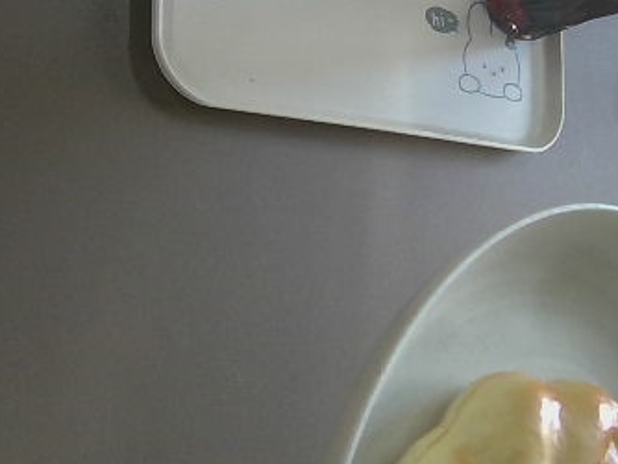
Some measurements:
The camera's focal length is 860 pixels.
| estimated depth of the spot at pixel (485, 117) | 56cm |
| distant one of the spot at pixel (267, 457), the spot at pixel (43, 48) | The spot at pixel (267, 457) |
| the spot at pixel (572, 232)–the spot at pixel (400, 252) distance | 28cm |
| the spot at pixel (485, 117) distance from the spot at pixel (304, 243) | 17cm |
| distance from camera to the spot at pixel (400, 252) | 51cm |
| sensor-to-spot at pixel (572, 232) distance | 23cm |
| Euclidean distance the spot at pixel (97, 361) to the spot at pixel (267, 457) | 11cm |
